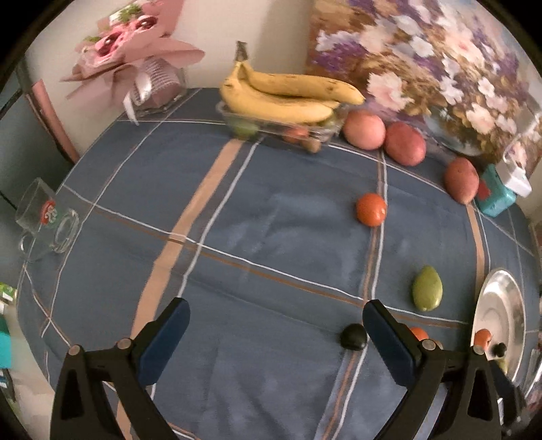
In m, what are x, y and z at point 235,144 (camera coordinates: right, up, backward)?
(-0.059, 0.142, -0.287)

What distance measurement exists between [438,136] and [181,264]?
0.464 meters

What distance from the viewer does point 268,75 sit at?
0.234 meters

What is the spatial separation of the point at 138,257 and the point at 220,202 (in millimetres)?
122

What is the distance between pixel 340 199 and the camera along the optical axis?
0.807ft

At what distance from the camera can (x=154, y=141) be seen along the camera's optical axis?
0.987 ft

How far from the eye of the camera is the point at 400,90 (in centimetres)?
23.4

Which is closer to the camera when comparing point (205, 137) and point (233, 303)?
point (233, 303)

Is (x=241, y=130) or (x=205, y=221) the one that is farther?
(x=241, y=130)

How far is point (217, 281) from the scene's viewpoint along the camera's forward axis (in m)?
0.201

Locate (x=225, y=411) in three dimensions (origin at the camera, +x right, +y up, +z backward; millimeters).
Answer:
(-46, -166, -143)

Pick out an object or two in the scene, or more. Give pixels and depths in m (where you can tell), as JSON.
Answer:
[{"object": "orange", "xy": [371, 209], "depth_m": 0.212}, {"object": "teal box", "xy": [496, 196]}, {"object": "small black fruit", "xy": [353, 336], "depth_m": 0.164}, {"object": "green mango", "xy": [427, 293], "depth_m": 0.170}, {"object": "flower painting", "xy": [423, 64]}, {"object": "pink bouquet", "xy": [136, 58]}]

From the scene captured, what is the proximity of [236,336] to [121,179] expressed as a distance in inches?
11.73

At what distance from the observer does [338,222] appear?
0.763 ft

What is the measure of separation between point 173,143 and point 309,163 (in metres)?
0.227

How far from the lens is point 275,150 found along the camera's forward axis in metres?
0.281

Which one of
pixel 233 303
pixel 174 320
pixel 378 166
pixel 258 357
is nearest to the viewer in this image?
pixel 174 320

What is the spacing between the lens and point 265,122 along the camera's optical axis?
0.248 meters
